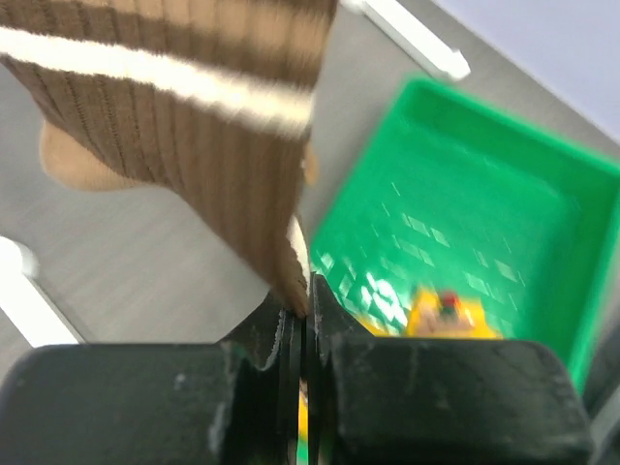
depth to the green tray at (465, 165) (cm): 42.9
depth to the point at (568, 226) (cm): 40.7
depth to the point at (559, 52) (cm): 45.1
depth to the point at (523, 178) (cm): 42.4
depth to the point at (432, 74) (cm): 46.7
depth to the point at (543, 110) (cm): 46.1
